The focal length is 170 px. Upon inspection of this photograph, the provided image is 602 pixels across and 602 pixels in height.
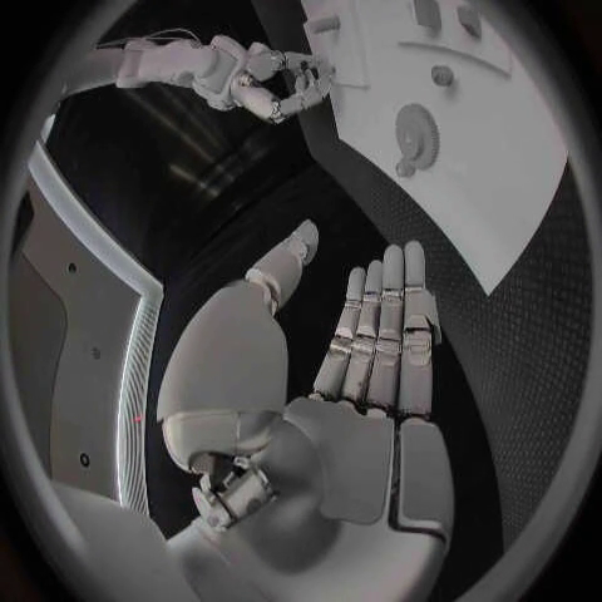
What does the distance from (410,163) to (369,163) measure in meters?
0.158

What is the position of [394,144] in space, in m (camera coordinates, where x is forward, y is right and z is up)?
(0.188, 0.132, 0.183)

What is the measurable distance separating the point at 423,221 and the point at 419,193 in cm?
4.0

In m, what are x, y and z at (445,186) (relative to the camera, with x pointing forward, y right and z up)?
(0.135, 0.160, 0.104)

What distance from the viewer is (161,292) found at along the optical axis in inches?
55.40

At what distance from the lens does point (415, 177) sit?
0.591 feet

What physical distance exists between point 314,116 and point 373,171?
29.5cm

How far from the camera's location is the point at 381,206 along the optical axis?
33.2 centimetres

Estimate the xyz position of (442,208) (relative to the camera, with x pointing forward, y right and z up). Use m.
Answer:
(0.158, 0.172, 0.092)

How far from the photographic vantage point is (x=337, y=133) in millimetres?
343

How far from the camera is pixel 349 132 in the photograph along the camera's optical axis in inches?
11.46

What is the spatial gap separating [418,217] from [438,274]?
80 mm

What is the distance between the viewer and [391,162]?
0.709 feet

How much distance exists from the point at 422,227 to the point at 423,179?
2.85 inches

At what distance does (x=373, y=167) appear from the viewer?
0.932 ft

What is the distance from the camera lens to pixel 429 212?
185mm

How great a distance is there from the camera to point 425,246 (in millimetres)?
235
